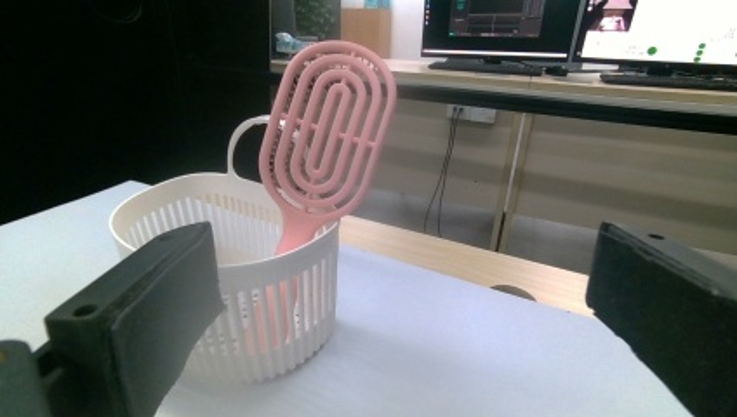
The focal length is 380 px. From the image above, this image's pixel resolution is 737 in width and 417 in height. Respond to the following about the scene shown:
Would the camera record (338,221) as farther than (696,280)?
Yes

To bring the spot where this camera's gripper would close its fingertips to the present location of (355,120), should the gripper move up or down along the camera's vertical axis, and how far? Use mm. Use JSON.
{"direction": "up", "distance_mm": 61}

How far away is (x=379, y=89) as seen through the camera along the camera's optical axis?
23.6 centimetres

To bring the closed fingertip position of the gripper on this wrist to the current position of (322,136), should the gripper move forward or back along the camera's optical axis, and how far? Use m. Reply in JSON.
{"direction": "forward", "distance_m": 0.126}

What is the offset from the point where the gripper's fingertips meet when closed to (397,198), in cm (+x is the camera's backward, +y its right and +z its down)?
(-152.7, 11.8, -4.5)

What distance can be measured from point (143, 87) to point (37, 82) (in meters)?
0.345

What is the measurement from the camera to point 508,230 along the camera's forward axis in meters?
1.486

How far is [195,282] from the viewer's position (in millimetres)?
75

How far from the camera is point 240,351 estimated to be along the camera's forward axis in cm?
23.3

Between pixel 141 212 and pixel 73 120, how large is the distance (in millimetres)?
1221

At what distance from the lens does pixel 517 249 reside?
4.972ft

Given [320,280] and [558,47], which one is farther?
[558,47]

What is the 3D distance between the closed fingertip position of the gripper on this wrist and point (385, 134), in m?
0.135

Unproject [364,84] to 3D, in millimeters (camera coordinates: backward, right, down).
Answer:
(-239, -2, -78)

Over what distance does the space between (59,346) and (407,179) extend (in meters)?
1.537

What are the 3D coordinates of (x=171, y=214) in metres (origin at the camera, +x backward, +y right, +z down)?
(-0.307, -0.161, 0.005)

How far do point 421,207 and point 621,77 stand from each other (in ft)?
2.748

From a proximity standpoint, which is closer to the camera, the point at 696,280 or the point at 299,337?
the point at 696,280

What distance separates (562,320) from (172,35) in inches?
60.46

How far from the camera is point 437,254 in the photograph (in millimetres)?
443

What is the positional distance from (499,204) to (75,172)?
148.8cm

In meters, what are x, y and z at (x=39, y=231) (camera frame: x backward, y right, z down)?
(-0.430, -0.377, 0.028)

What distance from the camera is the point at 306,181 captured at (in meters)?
0.243

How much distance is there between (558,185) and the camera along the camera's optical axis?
1346mm

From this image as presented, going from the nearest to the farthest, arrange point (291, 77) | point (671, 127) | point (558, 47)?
point (291, 77)
point (671, 127)
point (558, 47)

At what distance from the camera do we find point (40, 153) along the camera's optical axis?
1.120 m

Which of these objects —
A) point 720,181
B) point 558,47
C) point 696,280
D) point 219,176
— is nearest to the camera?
point 696,280
